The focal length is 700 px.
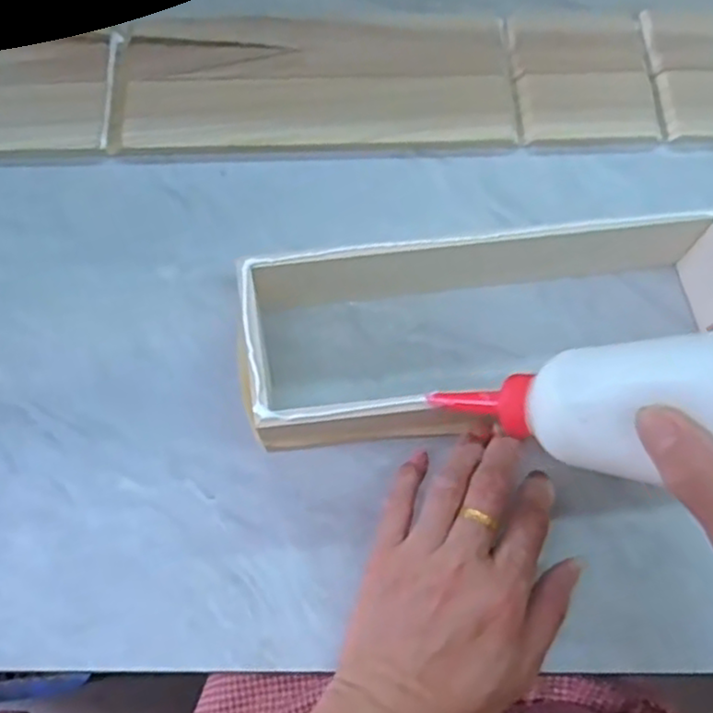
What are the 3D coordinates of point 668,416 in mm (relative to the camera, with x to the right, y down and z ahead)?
(118, 23, 265)

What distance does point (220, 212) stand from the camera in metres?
0.465

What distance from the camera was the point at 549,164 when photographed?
481 millimetres

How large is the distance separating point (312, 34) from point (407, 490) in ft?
1.115

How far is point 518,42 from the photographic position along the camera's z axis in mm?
512

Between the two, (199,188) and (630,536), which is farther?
(199,188)

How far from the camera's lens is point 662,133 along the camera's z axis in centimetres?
48.6

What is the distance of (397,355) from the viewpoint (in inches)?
17.02

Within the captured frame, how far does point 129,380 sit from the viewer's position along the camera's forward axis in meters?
0.423

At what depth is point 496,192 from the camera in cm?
47.3

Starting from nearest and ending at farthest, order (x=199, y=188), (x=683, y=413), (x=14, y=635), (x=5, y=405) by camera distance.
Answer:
(x=683, y=413), (x=14, y=635), (x=5, y=405), (x=199, y=188)

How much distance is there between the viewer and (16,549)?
0.387m

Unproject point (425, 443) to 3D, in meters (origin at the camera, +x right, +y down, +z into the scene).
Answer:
(0.040, 0.051, 0.413)

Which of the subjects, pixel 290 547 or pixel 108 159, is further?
pixel 108 159

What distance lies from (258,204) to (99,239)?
0.347ft

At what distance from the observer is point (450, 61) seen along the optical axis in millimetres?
507

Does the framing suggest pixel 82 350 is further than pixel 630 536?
Yes

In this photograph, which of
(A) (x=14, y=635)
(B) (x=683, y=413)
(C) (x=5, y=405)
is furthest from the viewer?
(C) (x=5, y=405)

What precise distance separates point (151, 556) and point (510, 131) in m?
0.358

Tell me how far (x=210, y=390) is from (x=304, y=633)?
0.486 ft

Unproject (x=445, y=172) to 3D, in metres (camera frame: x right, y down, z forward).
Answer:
(0.060, -0.125, 0.476)

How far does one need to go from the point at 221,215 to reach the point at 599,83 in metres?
0.283

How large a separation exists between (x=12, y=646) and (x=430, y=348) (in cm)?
28.4
